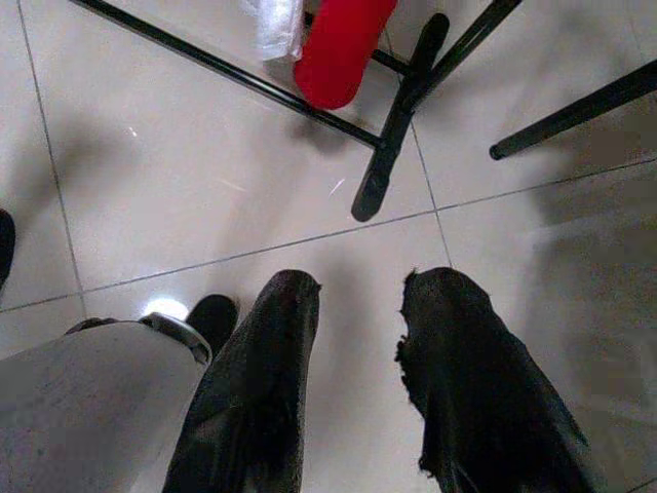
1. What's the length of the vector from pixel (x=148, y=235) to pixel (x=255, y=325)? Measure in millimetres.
602 mm.
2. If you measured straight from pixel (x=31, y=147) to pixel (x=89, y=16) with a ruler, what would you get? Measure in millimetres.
214 mm.
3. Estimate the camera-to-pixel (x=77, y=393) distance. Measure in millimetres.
153 mm.
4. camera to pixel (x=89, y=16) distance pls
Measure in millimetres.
616 mm.
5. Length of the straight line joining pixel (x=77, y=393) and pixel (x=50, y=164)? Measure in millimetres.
571 mm.
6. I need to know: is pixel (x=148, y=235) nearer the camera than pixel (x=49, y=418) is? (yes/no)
No.
